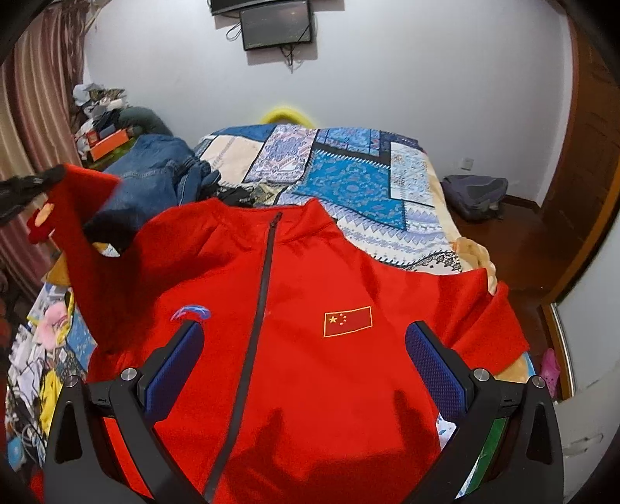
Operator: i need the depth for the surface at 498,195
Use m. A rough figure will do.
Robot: 1.07 m.
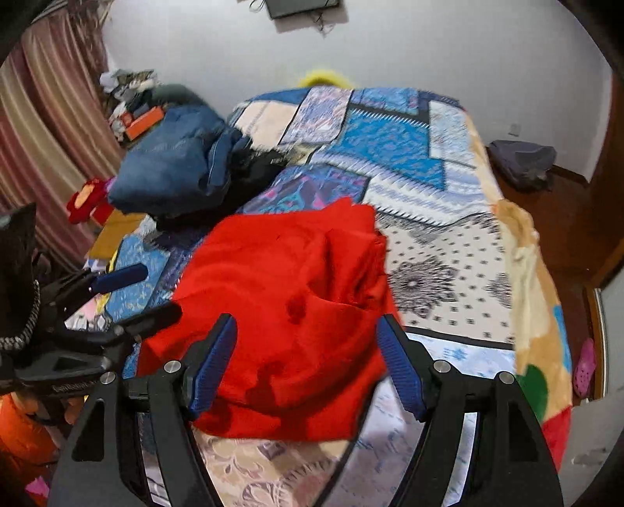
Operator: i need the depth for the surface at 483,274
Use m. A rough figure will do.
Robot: 0.21 m.
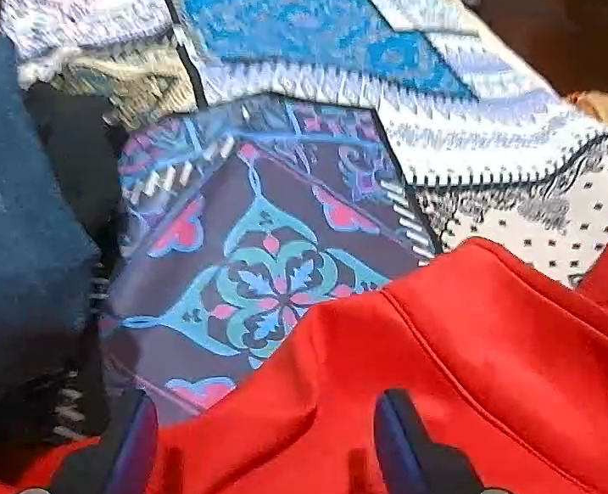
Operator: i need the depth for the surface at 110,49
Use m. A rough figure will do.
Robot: 0.38 m.
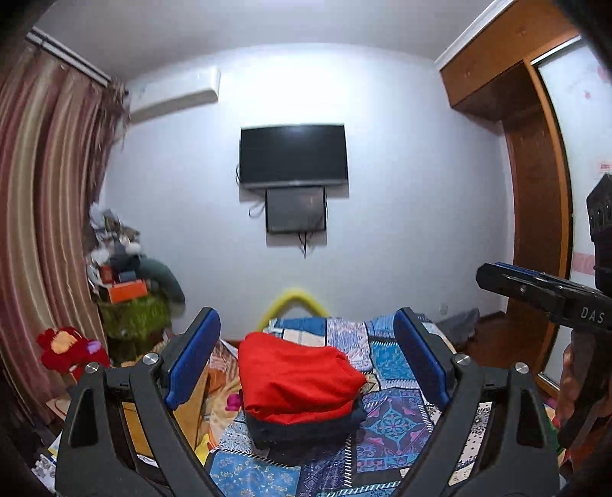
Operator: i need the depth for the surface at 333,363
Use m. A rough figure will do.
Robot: 0.44 m.
